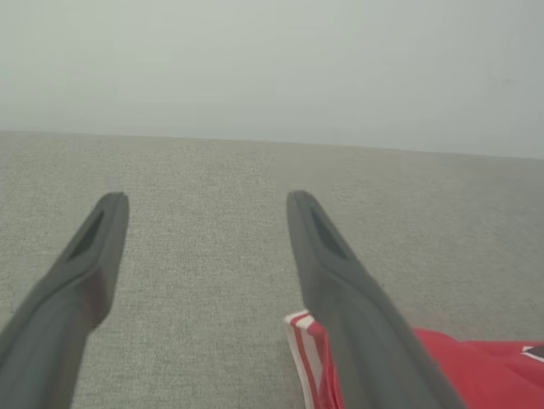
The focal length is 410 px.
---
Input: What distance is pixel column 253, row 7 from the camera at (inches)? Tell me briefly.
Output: The camera depth at pixel column 253, row 7 is 22.5 inches.
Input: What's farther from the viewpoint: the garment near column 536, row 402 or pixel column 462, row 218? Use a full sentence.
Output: For the garment near column 536, row 402 versus pixel column 462, row 218, the deeper object is pixel column 462, row 218.
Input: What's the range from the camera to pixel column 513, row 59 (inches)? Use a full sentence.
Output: In this image, the depth of pixel column 513, row 59 is roughly 27.2 inches.
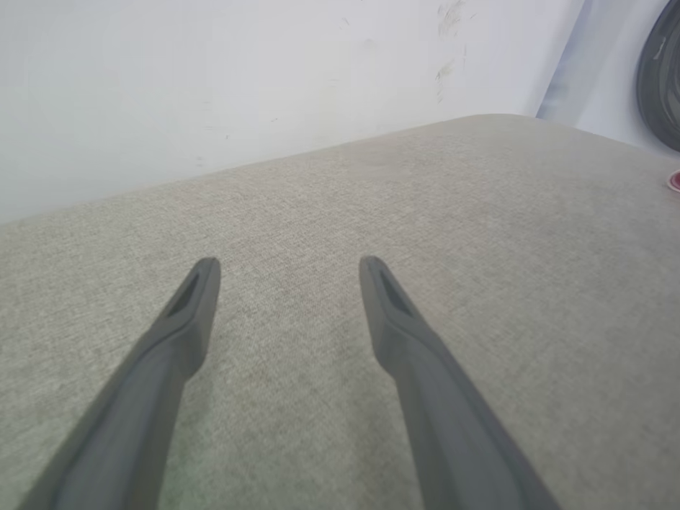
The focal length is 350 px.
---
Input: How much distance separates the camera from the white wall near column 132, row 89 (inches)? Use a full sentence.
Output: The picture puts the white wall near column 132, row 89 at a depth of 13.2 inches.
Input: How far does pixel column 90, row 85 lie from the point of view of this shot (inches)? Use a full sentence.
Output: Measured from the camera, pixel column 90, row 85 is 12.2 inches away.
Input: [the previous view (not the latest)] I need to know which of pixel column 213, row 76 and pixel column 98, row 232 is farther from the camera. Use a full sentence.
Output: Looking at pixel column 213, row 76 and pixel column 98, row 232, the one further back is pixel column 213, row 76.
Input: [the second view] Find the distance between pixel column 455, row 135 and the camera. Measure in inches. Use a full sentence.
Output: In camera coordinates, pixel column 455, row 135 has a depth of 15.1 inches.
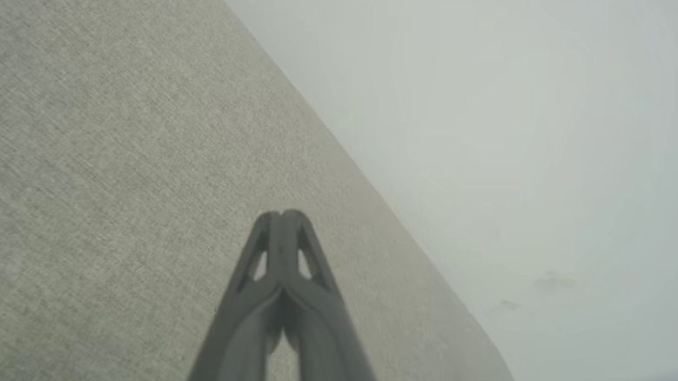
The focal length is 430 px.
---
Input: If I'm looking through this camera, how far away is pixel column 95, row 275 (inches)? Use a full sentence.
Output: Measured from the camera, pixel column 95, row 275 is 6.4 inches away.
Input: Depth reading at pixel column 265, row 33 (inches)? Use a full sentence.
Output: Looking through the camera, pixel column 265, row 33 is about 23.5 inches away.
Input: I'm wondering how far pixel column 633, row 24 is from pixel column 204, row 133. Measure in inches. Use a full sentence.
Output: The 3D distance between pixel column 204, row 133 and pixel column 633, row 24 comes to 23.0 inches.
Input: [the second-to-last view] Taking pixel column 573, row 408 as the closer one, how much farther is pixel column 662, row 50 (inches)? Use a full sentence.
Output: The front-to-back separation from pixel column 573, row 408 back to pixel column 662, row 50 is 25.1 inches.
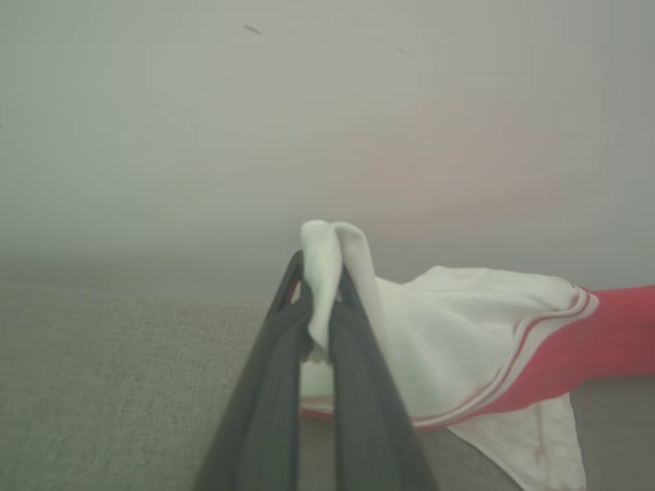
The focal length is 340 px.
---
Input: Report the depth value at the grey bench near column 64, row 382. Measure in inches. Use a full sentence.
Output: Looking through the camera, the grey bench near column 64, row 382 is about 7.2 inches away.
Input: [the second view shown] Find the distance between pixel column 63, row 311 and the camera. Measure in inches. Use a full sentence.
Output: Looking through the camera, pixel column 63, row 311 is about 5.4 inches away.
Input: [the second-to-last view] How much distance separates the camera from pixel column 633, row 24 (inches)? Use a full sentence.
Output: Pixel column 633, row 24 appears at a camera distance of 22.7 inches.
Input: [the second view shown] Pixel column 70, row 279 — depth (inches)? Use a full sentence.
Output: Looking through the camera, pixel column 70, row 279 is about 6.1 inches away.
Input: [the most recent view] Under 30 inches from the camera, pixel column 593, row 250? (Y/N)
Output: Y
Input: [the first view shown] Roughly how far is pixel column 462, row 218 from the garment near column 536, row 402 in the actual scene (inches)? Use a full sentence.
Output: The actual distance between pixel column 462, row 218 and the garment near column 536, row 402 is close to 8.0 inches.
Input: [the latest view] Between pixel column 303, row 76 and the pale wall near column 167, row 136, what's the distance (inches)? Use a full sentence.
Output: As the crow flies, pixel column 303, row 76 to the pale wall near column 167, row 136 is 5.6 inches.
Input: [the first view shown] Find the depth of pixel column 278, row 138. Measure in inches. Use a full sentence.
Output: The distance between the lens and pixel column 278, row 138 is 27.5 inches.
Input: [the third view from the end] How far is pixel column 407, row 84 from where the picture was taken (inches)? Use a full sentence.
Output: Pixel column 407, row 84 has a depth from the camera of 23.9 inches.
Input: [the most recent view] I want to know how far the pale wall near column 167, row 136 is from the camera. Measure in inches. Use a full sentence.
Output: The depth of the pale wall near column 167, row 136 is 12.6 inches.
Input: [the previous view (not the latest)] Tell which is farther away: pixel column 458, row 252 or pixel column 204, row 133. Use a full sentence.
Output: Between pixel column 458, row 252 and pixel column 204, row 133, the more distant from the lens is pixel column 458, row 252.
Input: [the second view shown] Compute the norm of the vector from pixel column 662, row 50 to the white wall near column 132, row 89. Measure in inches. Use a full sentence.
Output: The distance of pixel column 662, row 50 from the white wall near column 132, row 89 is about 40.5 inches.
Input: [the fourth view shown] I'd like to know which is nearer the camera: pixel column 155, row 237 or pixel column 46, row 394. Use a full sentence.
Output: Comparing pixel column 155, row 237 with pixel column 46, row 394, the nearer to the camera is pixel column 46, row 394.
